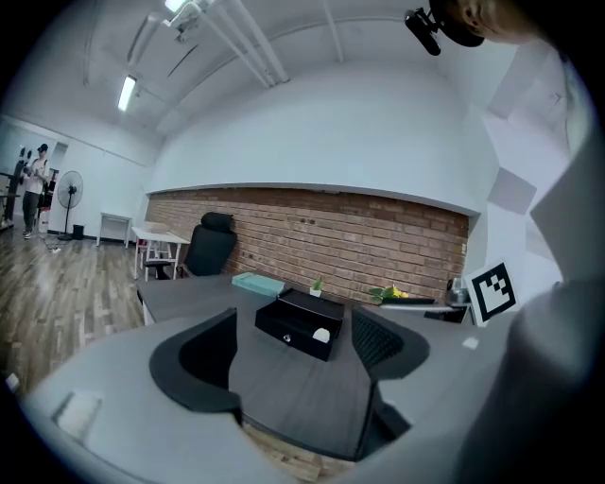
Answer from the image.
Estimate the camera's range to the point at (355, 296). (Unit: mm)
846 mm.

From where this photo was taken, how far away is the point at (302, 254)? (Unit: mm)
999 mm.

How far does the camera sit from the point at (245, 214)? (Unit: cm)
123.1 cm.

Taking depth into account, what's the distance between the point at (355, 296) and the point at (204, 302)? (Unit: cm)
82.2 cm.

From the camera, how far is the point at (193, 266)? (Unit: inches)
42.2 in.

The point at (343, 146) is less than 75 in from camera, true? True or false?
True.

